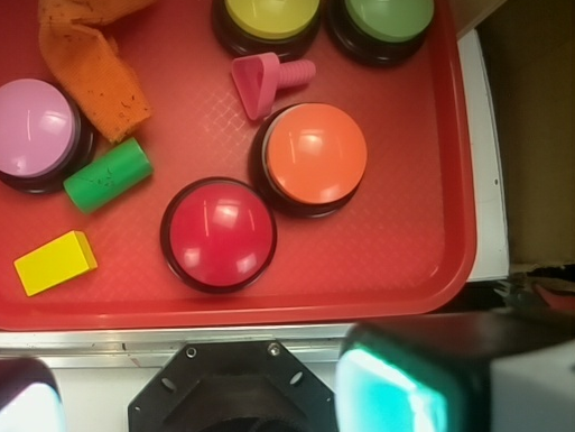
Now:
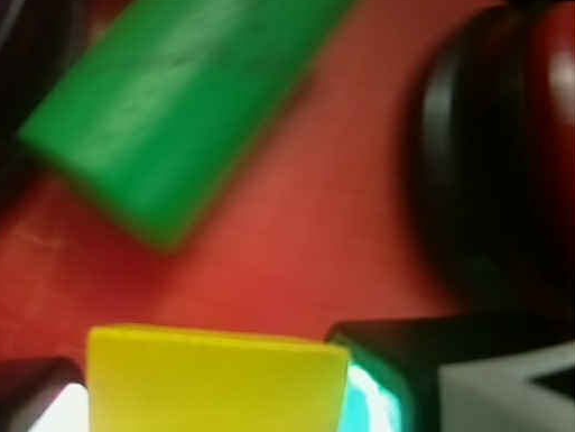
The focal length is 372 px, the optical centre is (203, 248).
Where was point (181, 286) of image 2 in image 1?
[90, 229]
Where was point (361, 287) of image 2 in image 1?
[141, 251]
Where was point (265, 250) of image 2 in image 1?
[118, 229]
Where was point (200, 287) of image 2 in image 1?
[95, 232]
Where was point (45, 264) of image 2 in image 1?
[58, 209]
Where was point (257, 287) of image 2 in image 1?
[111, 238]
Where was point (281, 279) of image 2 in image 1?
[119, 239]
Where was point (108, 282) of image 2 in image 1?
[72, 221]
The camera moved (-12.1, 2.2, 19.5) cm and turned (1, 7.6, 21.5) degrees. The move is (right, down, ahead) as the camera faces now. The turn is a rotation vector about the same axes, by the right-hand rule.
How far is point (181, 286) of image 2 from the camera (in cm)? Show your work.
Match in image 1: (90, 229)
Lens distortion: small
Without the rotation = (90, 229) rotated by (-1, -7.6, -21.5) degrees = (37, 289)
Shift in x = 37 - 181 = -144 px
Pixels from centre = 37 - 203 = -166 px
Depth = (focal length * move right - pixels from centre * move ahead) / shift = (372 * (-12.1) - (-166) * 19.5) / (-144) = (-4501.2 - (-3237)) / (-144) = -1264.2 / (-144) = 8.8 cm
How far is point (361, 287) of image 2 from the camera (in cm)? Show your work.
Match in image 1: (141, 251)
Lens distortion: small
Without the rotation = (141, 251) rotated by (-1, -7.6, -21.5) degrees = (97, 290)
Shift in x = 97 - 361 = -264 px
Pixels from centre = 97 - 203 = -106 px
Depth = (focal length * move right - pixels from centre * move ahead) / shift = (372 * (-12.1) - (-106) * 19.5) / (-264) = (-4501.2 - (-2067)) / (-264) = -2434.2 / (-264) = 9.2 cm
